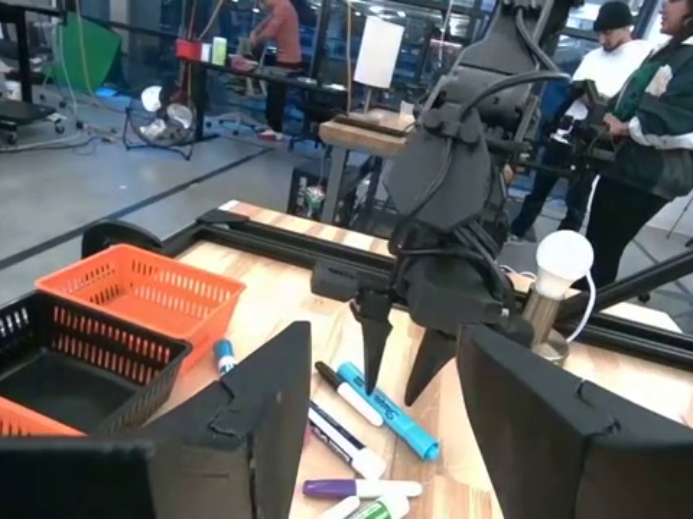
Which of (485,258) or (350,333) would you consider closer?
(485,258)

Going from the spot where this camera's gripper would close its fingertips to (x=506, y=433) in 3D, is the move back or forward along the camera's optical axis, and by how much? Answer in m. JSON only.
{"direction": "back", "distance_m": 0.028}

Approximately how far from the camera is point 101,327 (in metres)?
0.386

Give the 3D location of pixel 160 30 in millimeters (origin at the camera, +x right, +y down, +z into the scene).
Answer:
(-1638, -2020, 4111)

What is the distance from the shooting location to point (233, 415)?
0.063 m

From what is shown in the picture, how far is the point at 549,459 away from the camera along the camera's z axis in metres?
0.068

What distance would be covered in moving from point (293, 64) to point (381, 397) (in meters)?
3.934

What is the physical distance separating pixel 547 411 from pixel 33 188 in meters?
3.447

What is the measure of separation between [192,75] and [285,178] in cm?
117.6

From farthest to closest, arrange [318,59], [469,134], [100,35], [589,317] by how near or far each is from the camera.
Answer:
1. [100,35]
2. [318,59]
3. [589,317]
4. [469,134]

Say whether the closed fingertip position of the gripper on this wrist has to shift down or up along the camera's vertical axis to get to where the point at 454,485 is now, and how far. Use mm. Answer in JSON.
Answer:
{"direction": "down", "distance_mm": 154}

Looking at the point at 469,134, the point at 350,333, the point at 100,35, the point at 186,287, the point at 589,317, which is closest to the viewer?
the point at 469,134

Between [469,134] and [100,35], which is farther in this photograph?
[100,35]

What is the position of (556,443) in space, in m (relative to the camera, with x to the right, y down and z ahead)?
(0.030, 0.026, 0.067)

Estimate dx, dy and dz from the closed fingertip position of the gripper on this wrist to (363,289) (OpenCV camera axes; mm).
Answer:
(3, 3, 249)

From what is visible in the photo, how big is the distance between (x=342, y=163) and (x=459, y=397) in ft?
5.070

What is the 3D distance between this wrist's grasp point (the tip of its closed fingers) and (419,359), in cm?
29.3

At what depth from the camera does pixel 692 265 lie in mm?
542

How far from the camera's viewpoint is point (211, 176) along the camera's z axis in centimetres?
368.3

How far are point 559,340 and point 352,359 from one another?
0.856 feet

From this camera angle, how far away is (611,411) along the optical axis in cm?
6.5

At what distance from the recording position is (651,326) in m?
0.652

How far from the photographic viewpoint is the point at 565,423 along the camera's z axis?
0.210 ft

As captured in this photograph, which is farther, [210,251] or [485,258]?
[210,251]

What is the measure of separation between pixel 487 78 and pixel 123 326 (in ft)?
1.134

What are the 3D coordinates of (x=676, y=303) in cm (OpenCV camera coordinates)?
(213.2, 28.5, 299.4)

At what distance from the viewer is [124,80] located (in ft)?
14.327
